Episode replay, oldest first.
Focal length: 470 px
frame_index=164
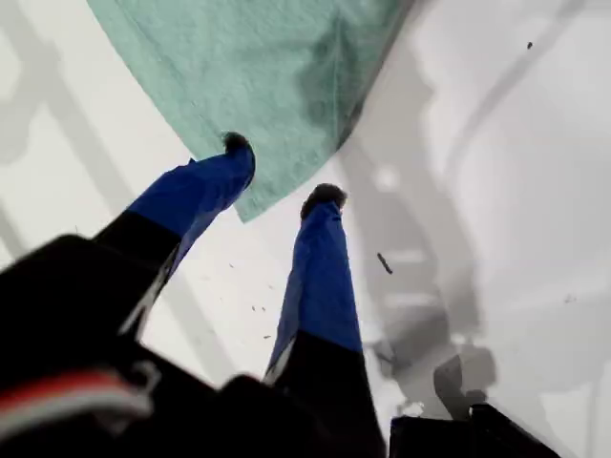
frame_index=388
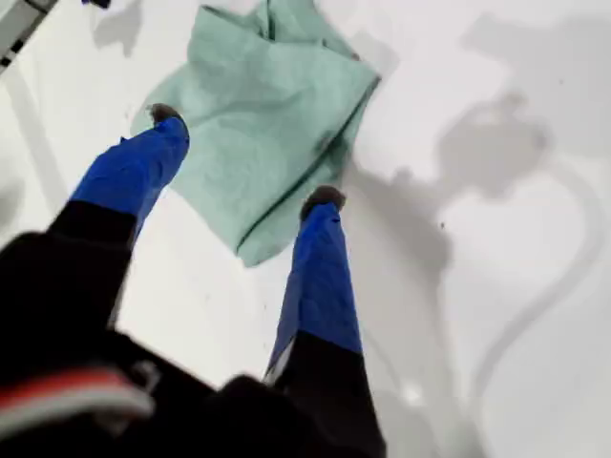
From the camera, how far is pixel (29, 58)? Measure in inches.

Somewhere near 18.0in.

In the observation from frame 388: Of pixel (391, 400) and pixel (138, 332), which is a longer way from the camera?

Pixel (138, 332) is farther.

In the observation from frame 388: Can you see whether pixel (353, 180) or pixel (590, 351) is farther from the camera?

Farther: pixel (353, 180)

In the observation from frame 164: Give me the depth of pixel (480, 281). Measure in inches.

About 11.1in.

